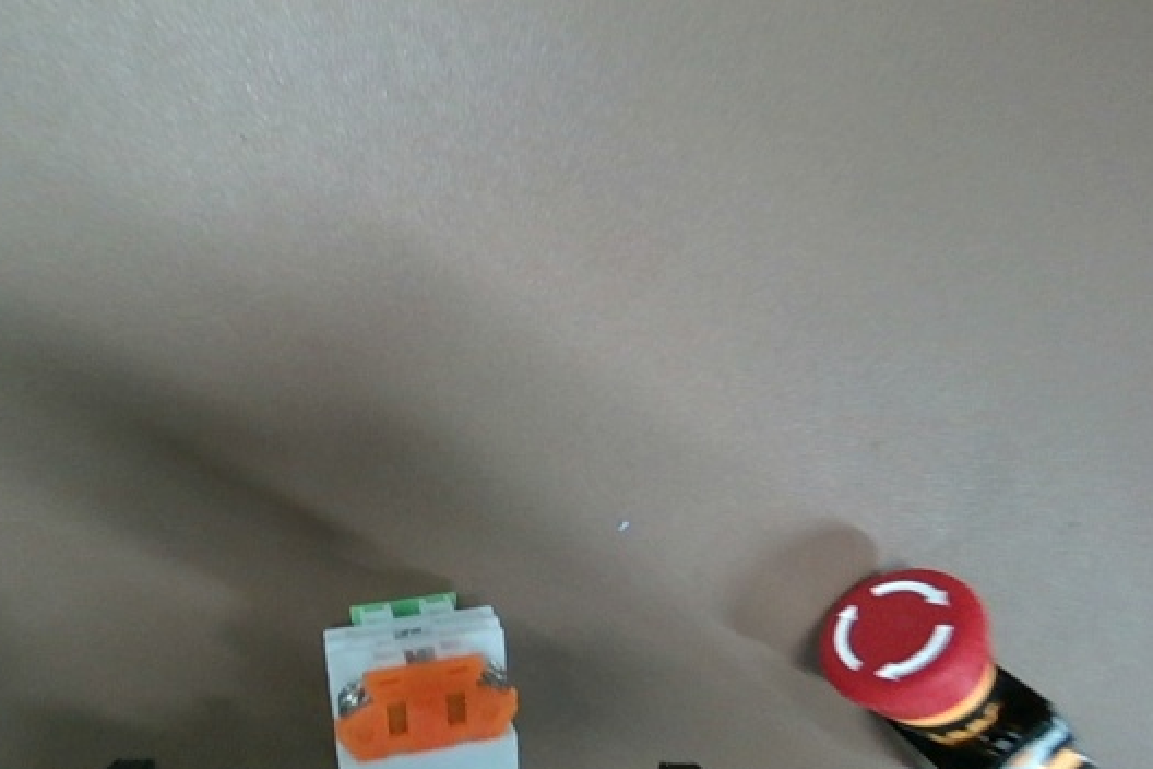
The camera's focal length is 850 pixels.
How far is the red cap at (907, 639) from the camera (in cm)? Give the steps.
Real size ≈ 3.6 cm
Opposite edges: (907, 571), (907, 719)
Apparent size = 719 - 571 = 148 px
Depth = focal length · real size / apparent size = 850 · 3.6 / 148 = 20.7 cm
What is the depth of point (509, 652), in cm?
20.0
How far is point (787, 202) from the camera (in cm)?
17.9
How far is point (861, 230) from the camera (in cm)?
18.4
